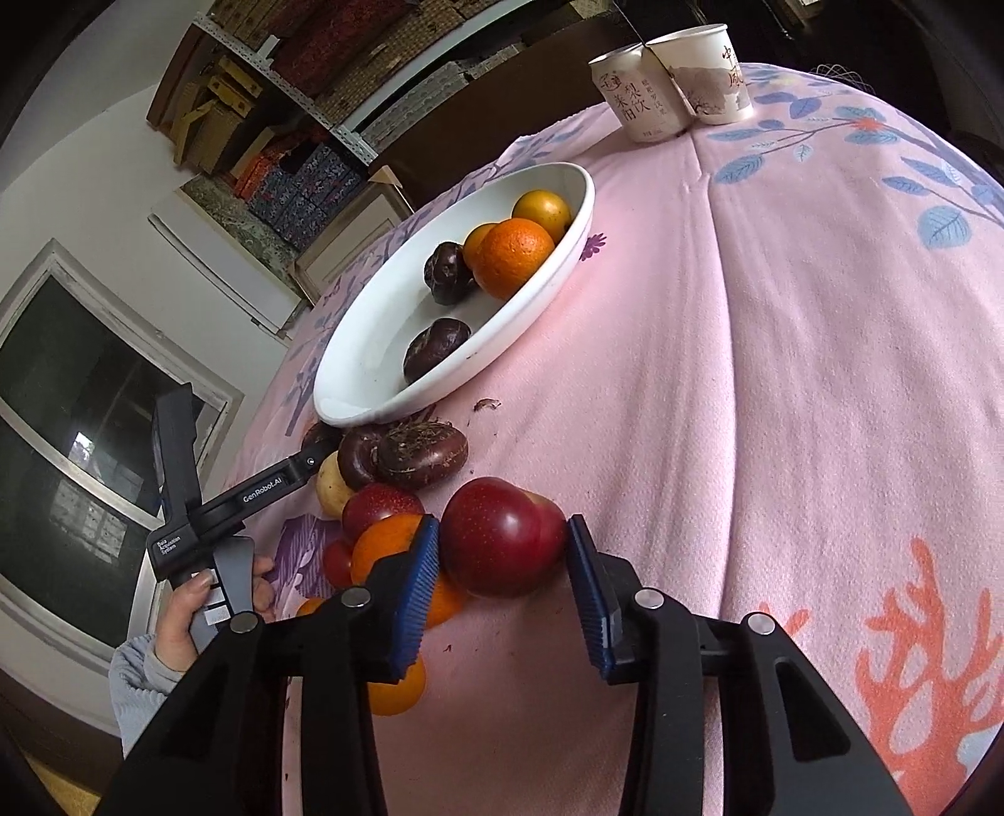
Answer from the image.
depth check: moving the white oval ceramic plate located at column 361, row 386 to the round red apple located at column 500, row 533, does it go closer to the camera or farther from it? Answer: closer
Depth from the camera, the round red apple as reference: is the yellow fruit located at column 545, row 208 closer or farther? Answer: farther
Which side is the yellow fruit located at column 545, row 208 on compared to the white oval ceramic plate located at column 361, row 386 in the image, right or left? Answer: right
